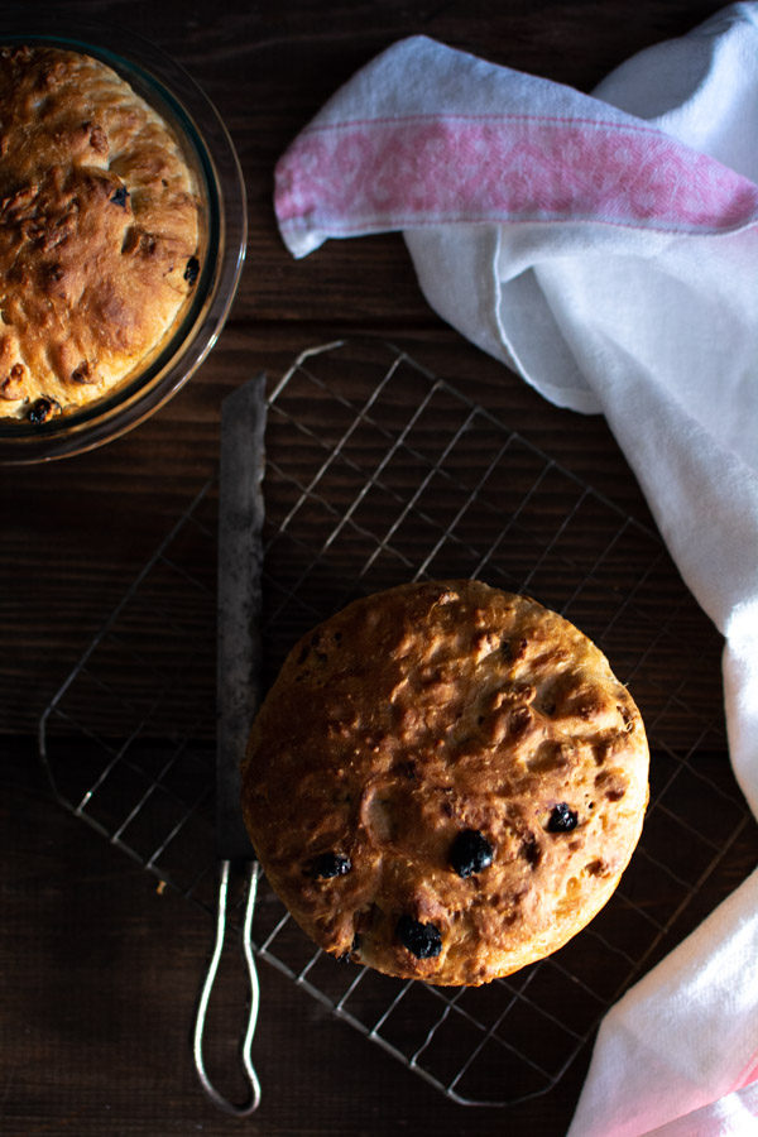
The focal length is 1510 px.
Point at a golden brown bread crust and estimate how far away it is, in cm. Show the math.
Position in the image: (440, 775)
Opposite edges: (281, 896), (607, 665)
Size in the image = sqrt((607 - 281)^2 + (896 - 665)^2) = 400 px
Real size ≈ 17.4 cm
Distance from the camera = focal length * real size / size in the image = 1510 * 17.4 / 400 = 65.7 cm
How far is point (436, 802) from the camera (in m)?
0.649
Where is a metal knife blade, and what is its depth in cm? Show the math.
Position in the image: (239, 607)
Opposite edges: (231, 860), (246, 383)
Size in the image = sqrt((246 - 231)^2 + (860 - 383)^2) = 477 px
Real size ≈ 22.5 cm
Distance from the camera = focal length * real size / size in the image = 1510 * 22.5 / 477 = 71.2 cm
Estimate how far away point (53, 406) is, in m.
0.662
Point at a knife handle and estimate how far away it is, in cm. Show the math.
Position in the image: (253, 997)
Opposite edges: (228, 1111), (230, 863)
Size in the image = sqrt((230 - 228)^2 + (1111 - 863)^2) = 248 px
Real size ≈ 11.5 cm
Distance from the camera = focal length * real size / size in the image = 1510 * 11.5 / 248 = 70.0 cm
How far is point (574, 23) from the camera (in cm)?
75.4
